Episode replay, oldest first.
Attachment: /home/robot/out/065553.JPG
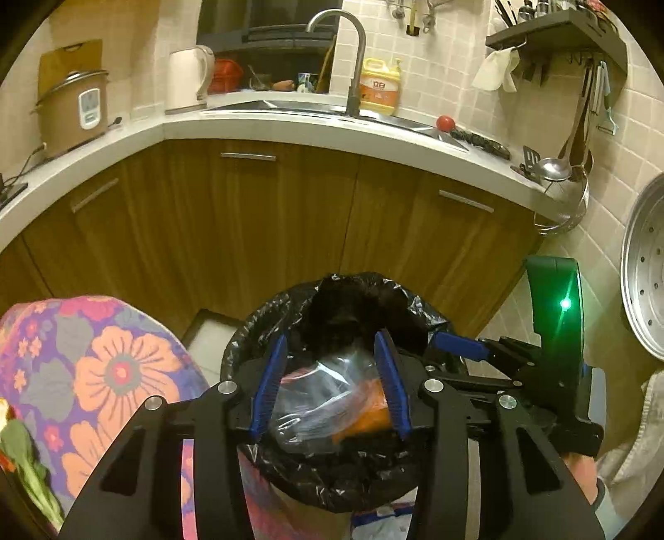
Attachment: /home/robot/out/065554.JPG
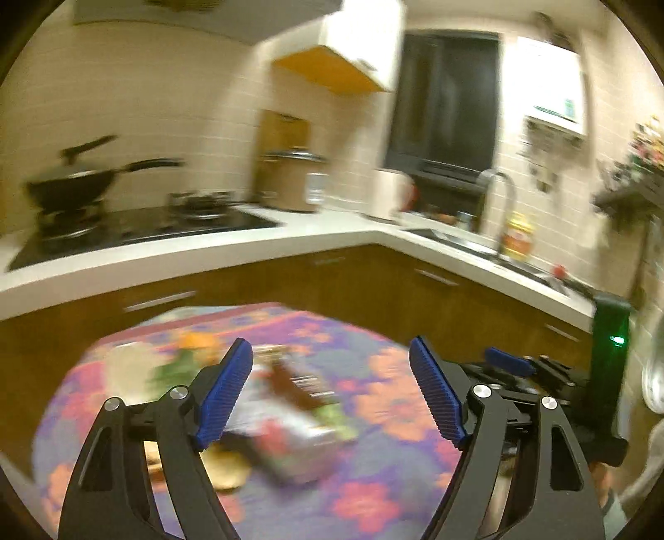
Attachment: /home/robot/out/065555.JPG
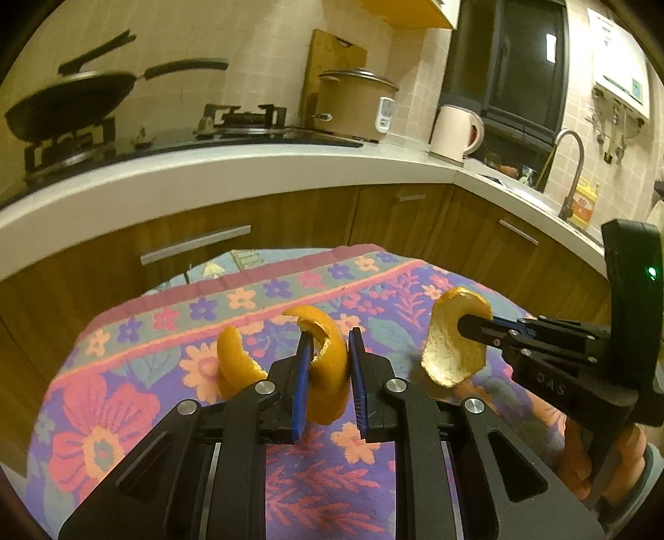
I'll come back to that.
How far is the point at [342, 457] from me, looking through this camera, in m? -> 0.130
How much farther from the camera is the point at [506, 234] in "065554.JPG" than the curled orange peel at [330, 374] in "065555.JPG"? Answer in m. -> 0.910
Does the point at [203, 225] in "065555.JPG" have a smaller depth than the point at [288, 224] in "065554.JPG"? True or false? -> True.
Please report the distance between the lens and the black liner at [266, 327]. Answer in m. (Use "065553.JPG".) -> 0.293
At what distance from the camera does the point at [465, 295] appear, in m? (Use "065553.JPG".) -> 0.668
